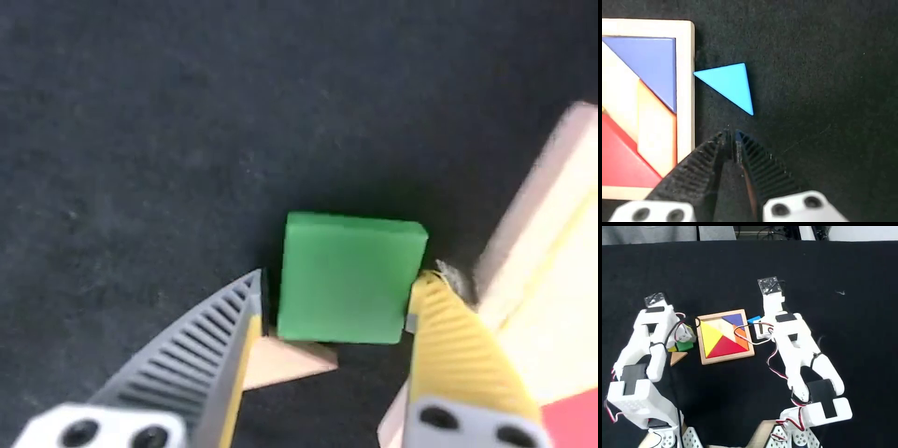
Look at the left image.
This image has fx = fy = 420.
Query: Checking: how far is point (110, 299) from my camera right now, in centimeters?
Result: 12.2 centimeters
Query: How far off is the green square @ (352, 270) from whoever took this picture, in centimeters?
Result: 10.7 centimeters
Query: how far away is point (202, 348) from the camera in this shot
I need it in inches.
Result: 3.6 inches
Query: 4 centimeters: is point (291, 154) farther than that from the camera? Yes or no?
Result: Yes
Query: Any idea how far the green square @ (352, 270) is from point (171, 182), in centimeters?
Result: 5.0 centimeters
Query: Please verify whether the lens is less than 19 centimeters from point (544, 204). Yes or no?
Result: Yes
